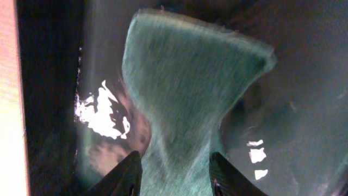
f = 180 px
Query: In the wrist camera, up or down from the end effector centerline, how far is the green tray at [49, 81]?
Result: Up: 1.5 inches
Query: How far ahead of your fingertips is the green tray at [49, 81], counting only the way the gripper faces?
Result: Roughly 0.7 inches
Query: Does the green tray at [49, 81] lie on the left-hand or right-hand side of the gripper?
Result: Left
